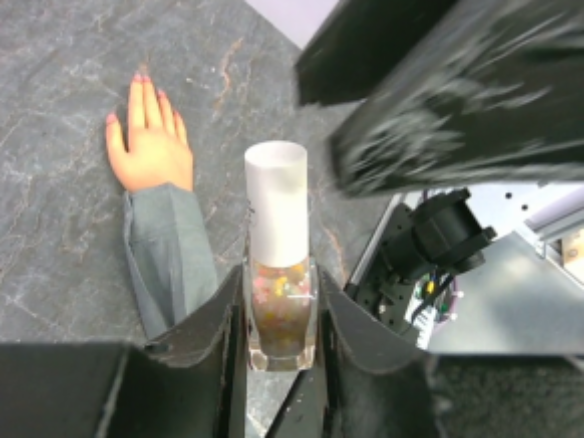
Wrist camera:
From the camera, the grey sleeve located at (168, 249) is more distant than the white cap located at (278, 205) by 25.5 centimetres.
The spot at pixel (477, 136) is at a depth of 6.6 centimetres.
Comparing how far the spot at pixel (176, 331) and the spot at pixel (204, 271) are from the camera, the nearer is the spot at pixel (176, 331).
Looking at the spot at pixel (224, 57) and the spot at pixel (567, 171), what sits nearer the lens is the spot at pixel (567, 171).
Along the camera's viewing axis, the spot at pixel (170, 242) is 35.4 centimetres out.
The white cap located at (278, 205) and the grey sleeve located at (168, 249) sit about 27.9 centimetres from each other.
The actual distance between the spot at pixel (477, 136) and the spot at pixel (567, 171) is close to 2.0 centimetres.
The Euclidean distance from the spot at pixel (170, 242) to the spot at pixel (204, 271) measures 4.2 centimetres.
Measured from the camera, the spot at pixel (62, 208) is 36.9 centimetres away.
